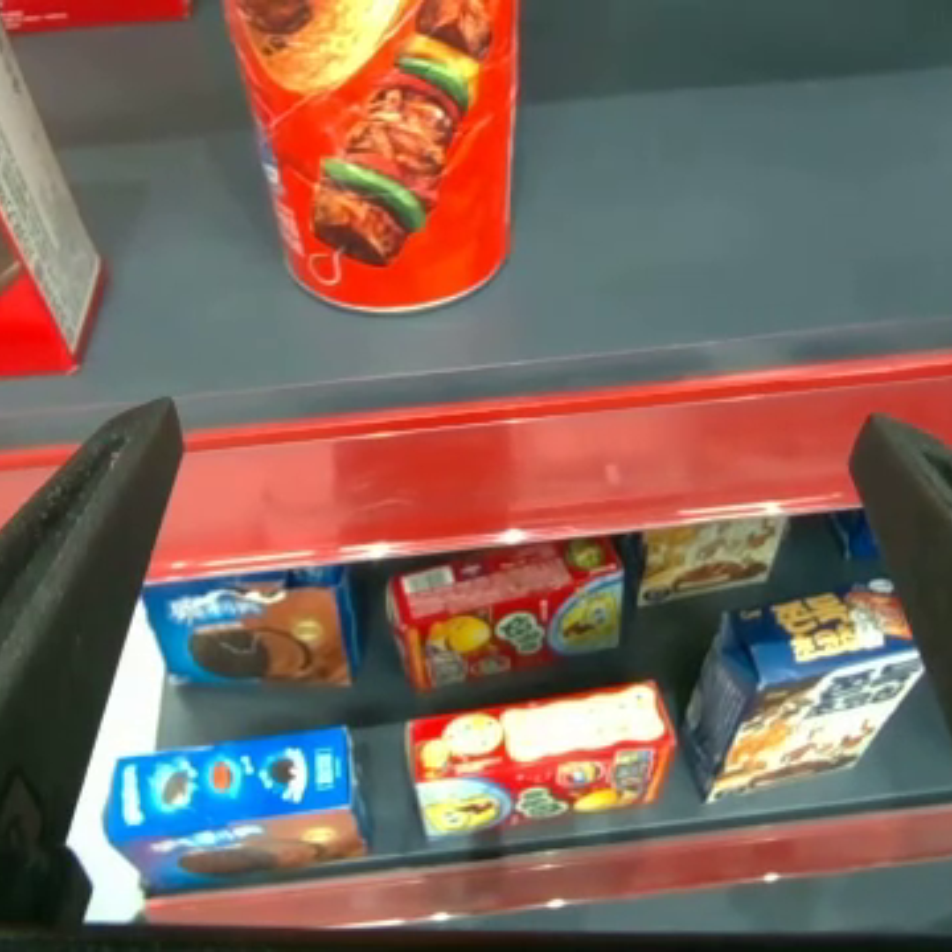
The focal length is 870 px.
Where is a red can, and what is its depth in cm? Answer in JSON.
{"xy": [379, 75], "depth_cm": 18.3}
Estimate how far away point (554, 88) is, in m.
0.308
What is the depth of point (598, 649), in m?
0.583
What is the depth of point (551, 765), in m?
0.470
